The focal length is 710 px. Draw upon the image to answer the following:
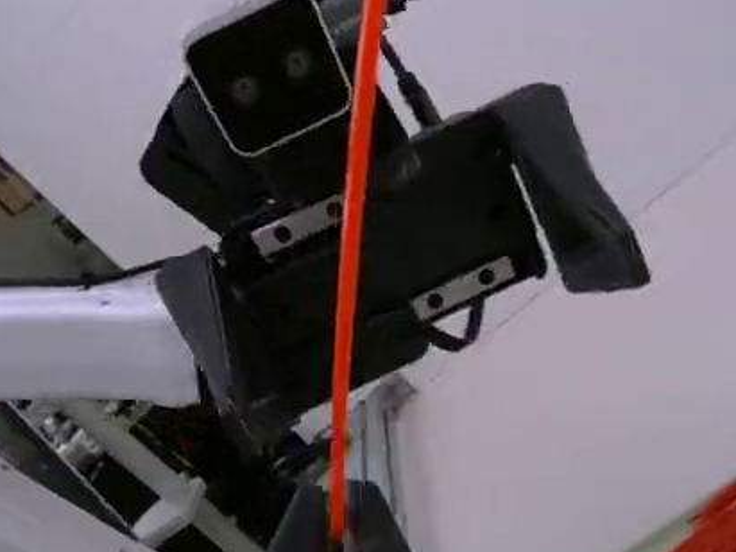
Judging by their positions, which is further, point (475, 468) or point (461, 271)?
point (475, 468)

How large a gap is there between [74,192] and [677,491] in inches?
26.43

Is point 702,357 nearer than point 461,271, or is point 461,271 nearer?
point 461,271

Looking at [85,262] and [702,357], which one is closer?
[702,357]

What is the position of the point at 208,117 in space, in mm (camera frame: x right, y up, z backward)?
(-66, 65, -285)

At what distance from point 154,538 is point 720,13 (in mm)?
1061

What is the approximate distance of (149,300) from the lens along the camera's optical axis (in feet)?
1.079

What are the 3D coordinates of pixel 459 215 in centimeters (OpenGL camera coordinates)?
(3.0, 2.0, -23.7)

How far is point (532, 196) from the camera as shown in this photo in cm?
21.0

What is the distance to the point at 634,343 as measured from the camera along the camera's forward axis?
0.648 metres

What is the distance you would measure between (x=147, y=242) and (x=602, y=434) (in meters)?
0.531

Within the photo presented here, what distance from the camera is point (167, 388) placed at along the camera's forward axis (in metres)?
0.326

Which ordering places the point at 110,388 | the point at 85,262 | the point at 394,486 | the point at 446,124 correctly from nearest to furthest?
the point at 446,124, the point at 110,388, the point at 394,486, the point at 85,262

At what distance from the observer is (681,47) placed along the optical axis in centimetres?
75.4

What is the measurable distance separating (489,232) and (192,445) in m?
1.595

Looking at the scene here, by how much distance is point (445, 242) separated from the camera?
24.0cm

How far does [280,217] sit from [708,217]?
1.960 ft

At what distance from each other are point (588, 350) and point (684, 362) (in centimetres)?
11.5

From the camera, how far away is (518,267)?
250 mm

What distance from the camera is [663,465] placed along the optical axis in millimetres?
518

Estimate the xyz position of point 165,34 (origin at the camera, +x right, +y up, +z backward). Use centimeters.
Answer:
(-21.6, 25.7, -73.5)

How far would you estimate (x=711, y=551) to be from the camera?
43.6cm

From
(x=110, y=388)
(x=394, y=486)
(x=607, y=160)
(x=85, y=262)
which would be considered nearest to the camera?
(x=110, y=388)
